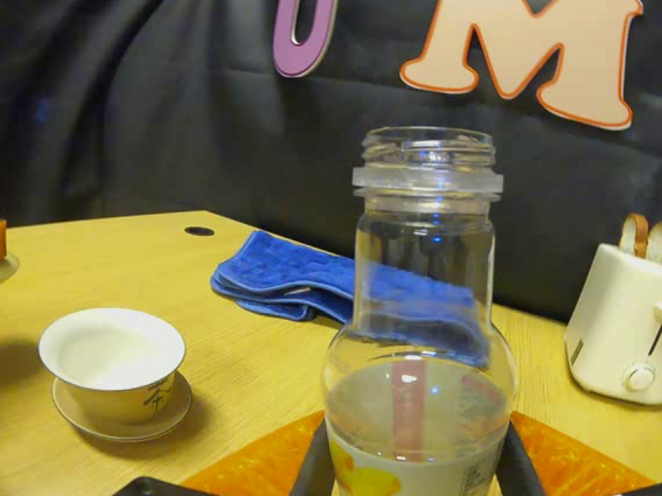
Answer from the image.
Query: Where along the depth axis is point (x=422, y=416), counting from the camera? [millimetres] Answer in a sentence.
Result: The estimated depth of point (x=422, y=416) from the camera is 81 millimetres.
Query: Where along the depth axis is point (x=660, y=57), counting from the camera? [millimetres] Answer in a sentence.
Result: The estimated depth of point (x=660, y=57) from the camera is 330 millimetres.
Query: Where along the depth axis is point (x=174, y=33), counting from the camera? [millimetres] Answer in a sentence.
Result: The estimated depth of point (x=174, y=33) from the camera is 763 millimetres.
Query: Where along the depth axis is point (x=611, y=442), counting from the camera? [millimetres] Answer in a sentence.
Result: The estimated depth of point (x=611, y=442) from the camera is 206 millimetres.
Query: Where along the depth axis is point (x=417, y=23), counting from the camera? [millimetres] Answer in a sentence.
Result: The estimated depth of point (x=417, y=23) from the camera is 515 millimetres.
